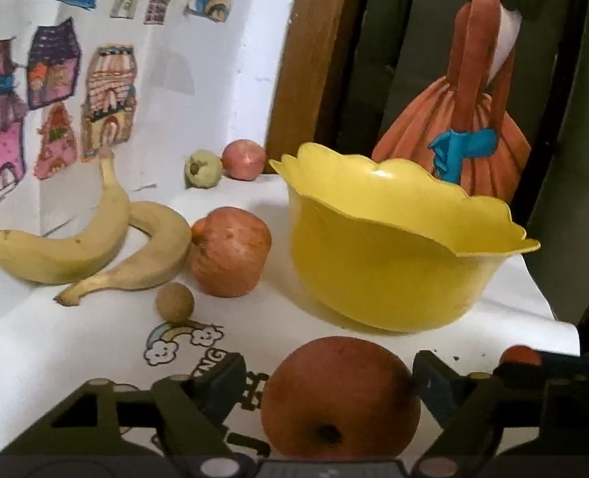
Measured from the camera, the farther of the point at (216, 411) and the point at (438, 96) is the point at (438, 96).
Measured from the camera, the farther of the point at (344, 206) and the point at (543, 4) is the point at (543, 4).
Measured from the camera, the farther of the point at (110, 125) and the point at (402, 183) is the point at (402, 183).
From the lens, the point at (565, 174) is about 1194 millimetres away.
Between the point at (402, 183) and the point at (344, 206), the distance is 68 millimetres.
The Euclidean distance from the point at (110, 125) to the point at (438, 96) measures 772 millimetres.
